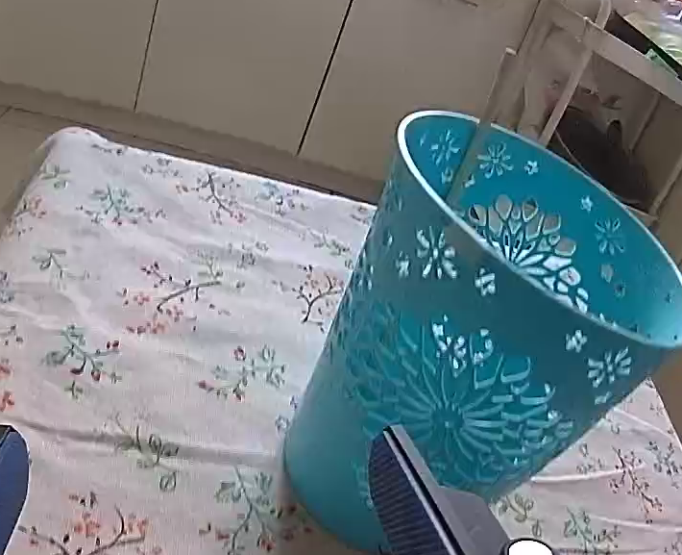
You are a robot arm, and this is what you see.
From the camera's viewpoint, is pixel (x=36, y=432) closer in than pixel (x=498, y=424)? (Y/N)
N
please estimate depth for pixel (x=591, y=70)
Reply in plain English.
It's about 1121 mm away.
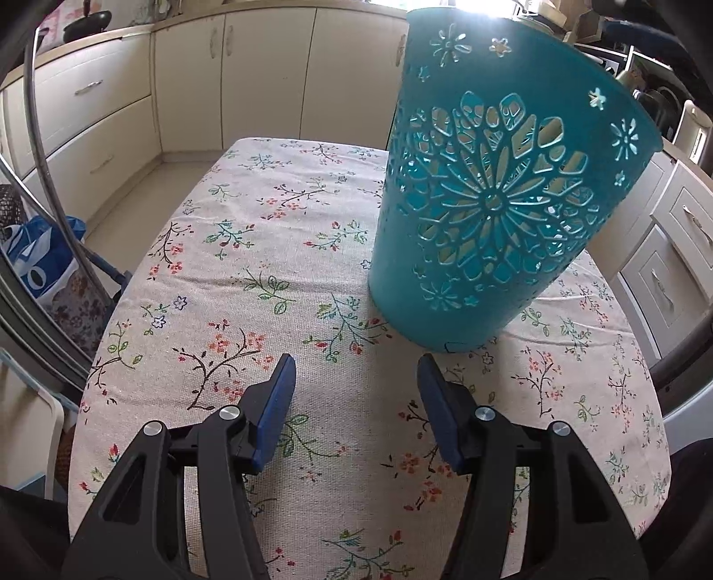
From the camera's viewpoint, is pixel (x=497, y=429) closer in than pixel (x=217, y=364)? (Y/N)
Y
please estimate depth for pixel (x=249, y=367)
Reply in plain English.
It's about 126 mm away.
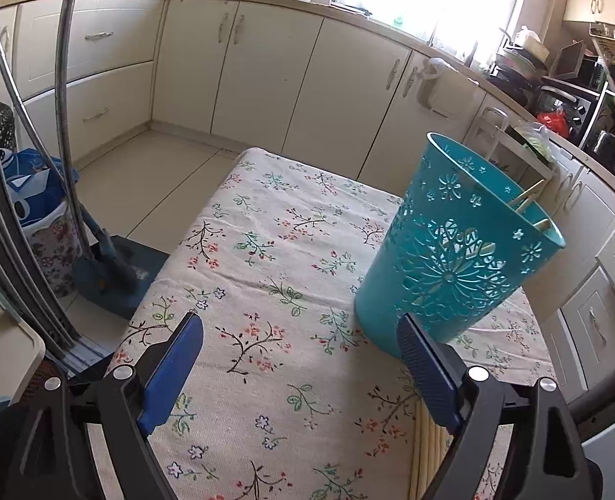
From the camera's viewpoint, is pixel (x=374, y=275) closer in than pixel (x=371, y=198)? (Y/N)
Y
please estimate depth for pixel (x=102, y=50)
Reply in plain English.
It's about 612 mm away.
